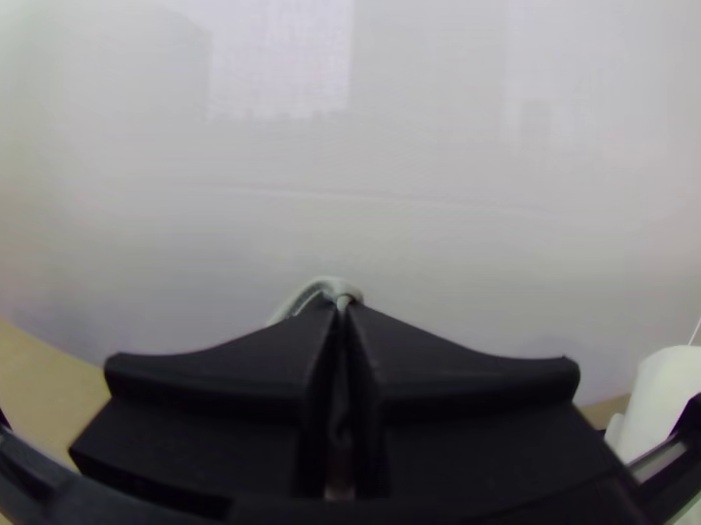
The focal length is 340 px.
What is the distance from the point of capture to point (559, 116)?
307mm

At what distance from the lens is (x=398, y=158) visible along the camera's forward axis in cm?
33.6

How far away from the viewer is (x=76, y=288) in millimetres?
424

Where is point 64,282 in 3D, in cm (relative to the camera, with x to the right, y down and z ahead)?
(-49.2, 5.3, 42.3)

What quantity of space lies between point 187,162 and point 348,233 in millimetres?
206

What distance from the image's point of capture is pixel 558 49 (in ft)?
0.90

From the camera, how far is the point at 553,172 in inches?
13.11

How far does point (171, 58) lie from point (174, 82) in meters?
0.03

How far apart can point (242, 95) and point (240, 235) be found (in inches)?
6.30

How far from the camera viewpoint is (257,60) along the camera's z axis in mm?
299

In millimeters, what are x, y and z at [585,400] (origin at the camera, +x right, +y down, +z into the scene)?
(431, 270, 468)

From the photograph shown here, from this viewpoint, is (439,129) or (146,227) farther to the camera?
(146,227)

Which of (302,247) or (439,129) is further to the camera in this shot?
(302,247)

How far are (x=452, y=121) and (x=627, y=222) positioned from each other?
303 mm

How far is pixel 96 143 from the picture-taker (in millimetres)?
334

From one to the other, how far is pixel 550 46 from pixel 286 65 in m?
0.31

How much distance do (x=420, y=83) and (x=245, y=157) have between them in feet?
0.67

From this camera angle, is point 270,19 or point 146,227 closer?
point 270,19

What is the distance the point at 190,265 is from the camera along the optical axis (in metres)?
0.39

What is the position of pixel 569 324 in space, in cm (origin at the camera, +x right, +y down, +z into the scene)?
(31.7, 10.0, 40.8)

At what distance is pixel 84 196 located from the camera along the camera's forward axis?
36.3cm
